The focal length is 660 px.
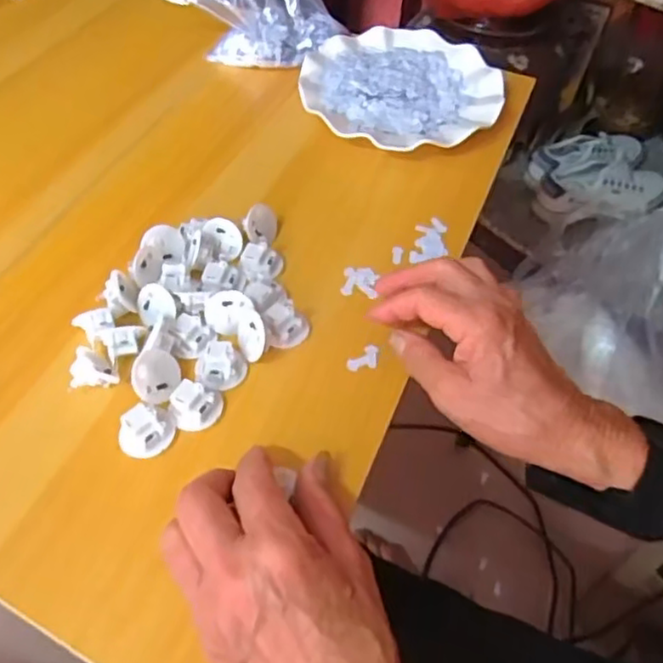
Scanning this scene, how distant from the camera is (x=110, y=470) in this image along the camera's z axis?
391 mm

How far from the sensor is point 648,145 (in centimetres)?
131.7

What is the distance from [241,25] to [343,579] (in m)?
0.506

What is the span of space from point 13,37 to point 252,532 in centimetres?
61.4

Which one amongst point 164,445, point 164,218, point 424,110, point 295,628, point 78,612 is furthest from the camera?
point 424,110

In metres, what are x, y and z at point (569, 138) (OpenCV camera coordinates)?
(0.442, -0.370, 1.238)

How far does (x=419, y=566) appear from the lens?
922 millimetres

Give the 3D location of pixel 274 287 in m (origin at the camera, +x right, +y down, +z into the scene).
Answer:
(-0.041, -0.033, 0.456)

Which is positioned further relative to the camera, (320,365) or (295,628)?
(320,365)

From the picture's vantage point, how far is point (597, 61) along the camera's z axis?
50.90 inches

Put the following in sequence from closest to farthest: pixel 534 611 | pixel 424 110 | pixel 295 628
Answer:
pixel 295 628
pixel 424 110
pixel 534 611

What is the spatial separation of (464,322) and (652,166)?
114.2cm

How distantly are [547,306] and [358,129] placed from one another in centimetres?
55.9

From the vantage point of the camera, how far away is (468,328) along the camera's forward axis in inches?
14.88

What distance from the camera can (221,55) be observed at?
25.05 inches

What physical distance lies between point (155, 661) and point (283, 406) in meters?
0.147

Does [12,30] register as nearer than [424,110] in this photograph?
No

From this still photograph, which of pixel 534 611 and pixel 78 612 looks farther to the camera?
pixel 534 611

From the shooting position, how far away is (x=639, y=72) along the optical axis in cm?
122.7

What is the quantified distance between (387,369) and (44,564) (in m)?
0.225

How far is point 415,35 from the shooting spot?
63.7 cm

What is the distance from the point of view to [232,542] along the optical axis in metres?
0.319

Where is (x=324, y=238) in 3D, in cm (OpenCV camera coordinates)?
(-0.7, -7.4, 50.3)
